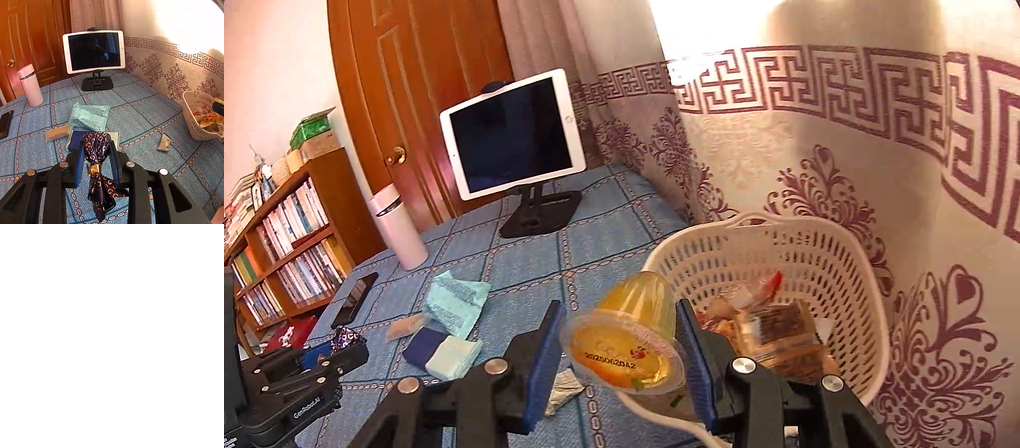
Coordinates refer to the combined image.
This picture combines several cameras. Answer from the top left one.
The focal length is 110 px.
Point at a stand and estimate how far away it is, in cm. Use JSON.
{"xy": [97, 84], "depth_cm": 44.6}
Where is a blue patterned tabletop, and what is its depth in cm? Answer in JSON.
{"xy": [26, 124], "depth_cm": 31.1}
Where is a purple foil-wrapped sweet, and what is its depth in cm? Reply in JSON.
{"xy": [97, 151], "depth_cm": 10.2}
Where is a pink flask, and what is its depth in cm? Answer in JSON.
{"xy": [30, 85], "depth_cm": 33.9}
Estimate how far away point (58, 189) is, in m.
0.05
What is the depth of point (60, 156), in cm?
22.6
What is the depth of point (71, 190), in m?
0.17
